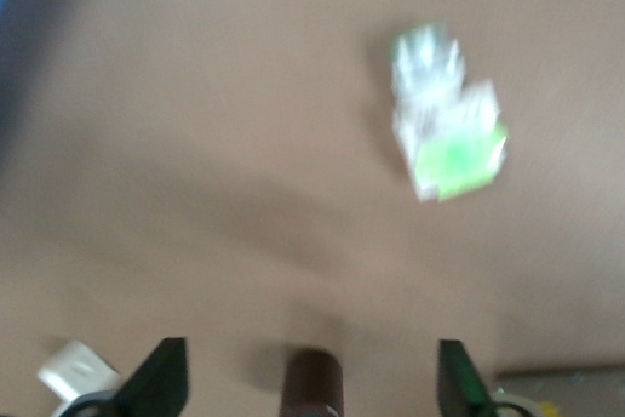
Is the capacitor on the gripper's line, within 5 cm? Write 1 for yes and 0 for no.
1

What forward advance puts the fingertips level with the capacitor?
Roughly 3.5 cm.

